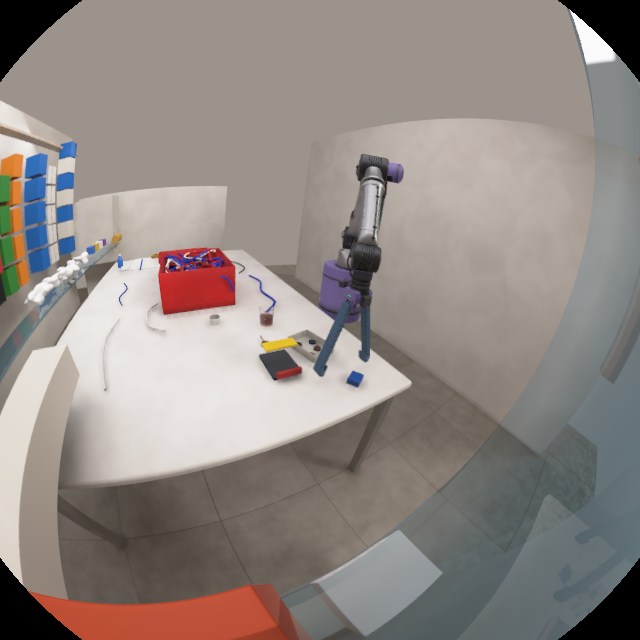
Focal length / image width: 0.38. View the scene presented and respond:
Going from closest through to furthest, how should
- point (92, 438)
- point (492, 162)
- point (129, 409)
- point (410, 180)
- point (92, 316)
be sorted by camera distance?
point (92, 438)
point (129, 409)
point (92, 316)
point (492, 162)
point (410, 180)

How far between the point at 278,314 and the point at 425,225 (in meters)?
1.752

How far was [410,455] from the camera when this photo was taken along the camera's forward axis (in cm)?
140.6

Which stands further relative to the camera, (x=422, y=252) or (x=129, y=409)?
(x=422, y=252)

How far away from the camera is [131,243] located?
244.6 cm

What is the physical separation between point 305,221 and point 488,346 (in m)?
3.439

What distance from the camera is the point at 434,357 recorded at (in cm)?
226.4

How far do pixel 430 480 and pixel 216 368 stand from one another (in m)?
1.463

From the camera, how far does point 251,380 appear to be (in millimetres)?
835

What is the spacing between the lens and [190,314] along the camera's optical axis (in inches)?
47.13

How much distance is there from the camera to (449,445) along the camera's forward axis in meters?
1.477

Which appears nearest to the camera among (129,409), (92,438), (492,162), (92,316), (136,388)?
(92,438)

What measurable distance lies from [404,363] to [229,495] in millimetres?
2055

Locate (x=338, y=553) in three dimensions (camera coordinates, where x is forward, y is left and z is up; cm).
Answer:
(79.7, -9.3, -117.1)

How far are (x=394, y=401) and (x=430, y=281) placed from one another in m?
1.205

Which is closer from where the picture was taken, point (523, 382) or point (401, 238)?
point (523, 382)

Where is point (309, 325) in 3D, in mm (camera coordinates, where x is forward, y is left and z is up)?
(1272, 56, -29)

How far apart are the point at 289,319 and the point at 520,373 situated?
1.908m

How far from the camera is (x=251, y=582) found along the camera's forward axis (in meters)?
0.593

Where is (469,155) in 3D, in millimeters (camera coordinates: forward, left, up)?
(1502, -1341, 1475)

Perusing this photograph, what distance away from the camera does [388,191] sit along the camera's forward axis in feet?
7.861

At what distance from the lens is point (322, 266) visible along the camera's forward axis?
12.283 ft

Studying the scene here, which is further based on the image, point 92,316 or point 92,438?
point 92,316
